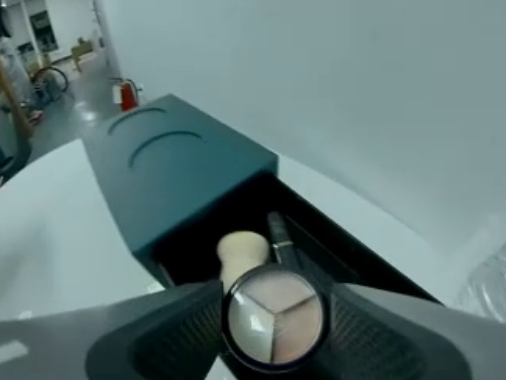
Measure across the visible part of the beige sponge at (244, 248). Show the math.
True size ≈ 4.1 cm
Edge pixels: (220, 267), (262, 236)
Size in pixels = √((262 − 220)² + (267 − 236)²) = 52 px
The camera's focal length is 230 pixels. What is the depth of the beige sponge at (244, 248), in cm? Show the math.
Depth = focal length × true size ÷ size in pixels = 230 × 4.1 ÷ 52 = 18.1 cm
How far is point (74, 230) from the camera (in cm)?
23.5
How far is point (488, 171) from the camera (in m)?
0.145
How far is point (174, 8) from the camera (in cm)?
48.1
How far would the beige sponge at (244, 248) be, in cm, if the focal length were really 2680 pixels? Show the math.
Depth = focal length × true size ÷ size in pixels = 2680 × 4.1 ÷ 52 = 211.3 cm
